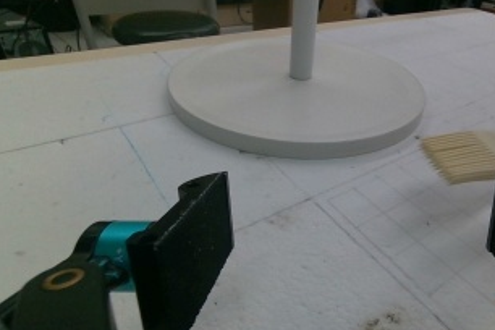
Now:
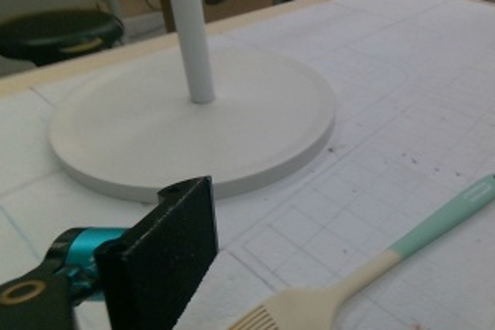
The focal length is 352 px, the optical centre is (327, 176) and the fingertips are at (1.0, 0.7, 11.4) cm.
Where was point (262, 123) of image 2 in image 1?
[354, 103]
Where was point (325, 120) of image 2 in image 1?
[415, 109]
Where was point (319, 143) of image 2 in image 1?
[407, 128]
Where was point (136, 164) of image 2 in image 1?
[239, 117]
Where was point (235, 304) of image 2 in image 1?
[316, 246]
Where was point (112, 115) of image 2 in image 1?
[221, 78]
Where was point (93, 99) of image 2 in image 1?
[205, 64]
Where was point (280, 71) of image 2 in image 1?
[373, 66]
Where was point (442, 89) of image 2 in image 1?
out of view
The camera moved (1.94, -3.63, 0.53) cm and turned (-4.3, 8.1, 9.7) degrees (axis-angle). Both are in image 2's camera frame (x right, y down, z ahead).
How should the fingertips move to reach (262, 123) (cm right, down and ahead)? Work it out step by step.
Same point in image 1: (354, 103)
Lens distortion: small
Without the rotation = (354, 103) rotated by (4.3, -8.1, -9.7) degrees = (289, 76)
Shift in y = 76 - 123 = -47 px
Pixels from centre = 76 - 176 = -100 px
Depth = (focal length * move down - pixels from centre * move ahead) / shift = (352 * (-3.63) - (-100) * 0.53) / (-47) = (-1277.76 - (-53)) / (-47) = -1224.76 / (-47) = 26.1 cm
Right of the camera = (x - centre x) * depth / focal length = (262 - 327) * 26.1 / 352 = -4.8 cm
Down from the camera = (y - centre y) * depth / focal length = (123 - 176) * 26.1 / 352 = -3.9 cm
From the fingertips = (right, down, depth) - fingertips = (-4.8, -3.9, 26.1) - (1.0, 0.7, 11.4) = (-5.8, -4.6, 14.7) cm
Between the fingers? no
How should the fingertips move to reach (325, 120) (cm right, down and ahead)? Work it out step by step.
Same point in image 1: (415, 109)
Lens distortion: small
Without the rotation = (415, 109) rotated by (4.3, -8.1, -9.7) degrees = (350, 73)
Shift in y = 73 - 120 = -47 px
Pixels from centre = 73 - 176 = -103 px
Depth = (focal length * move down - pixels from centre * move ahead) / shift = (352 * (-3.63) - (-103) * 0.53) / (-47) = (-1277.76 - (-54.59)) / (-47) = -1223.17 / (-47) = 26.0 cm
Right of the camera = (x - centre x) * depth / focal length = (325 - 327) * 26.0 / 352 = -0.1 cm
Down from the camera = (y - centre y) * depth / focal length = (120 - 176) * 26.0 / 352 = -4.1 cm
From the fingertips = (right, down, depth) - fingertips = (-0.1, -4.1, 26.0) - (1.0, 0.7, 11.4) = (-1.1, -4.8, 14.6) cm
Between the fingers? no
